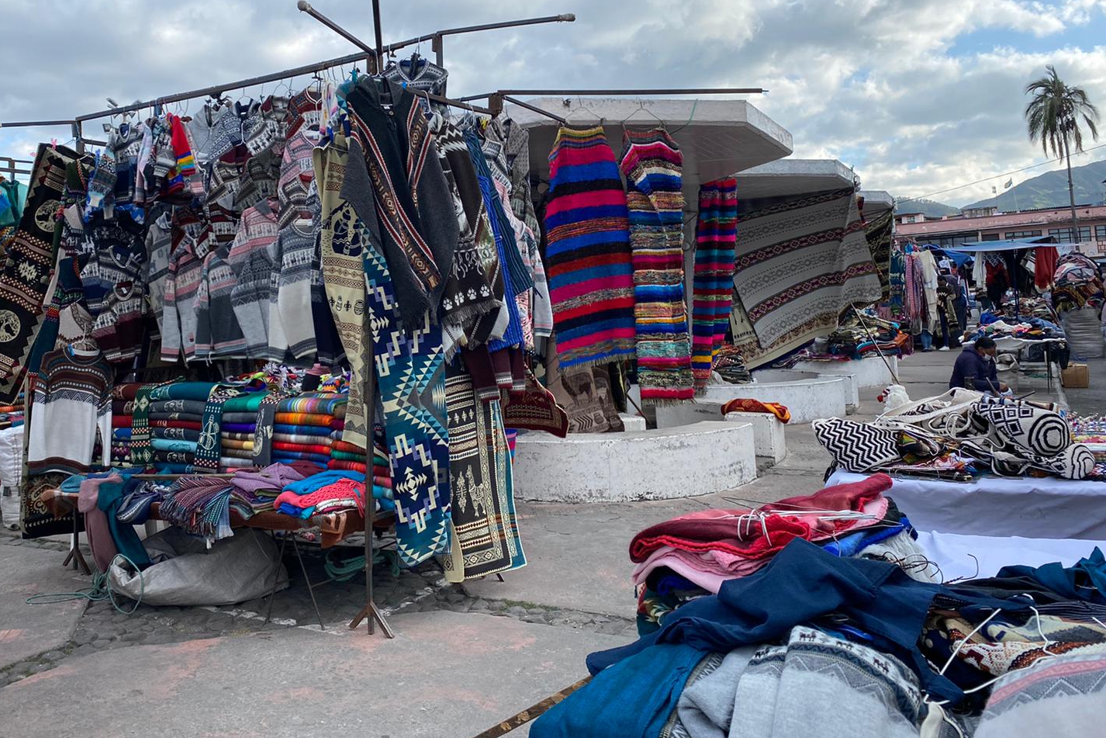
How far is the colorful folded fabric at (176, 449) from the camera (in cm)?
500.4
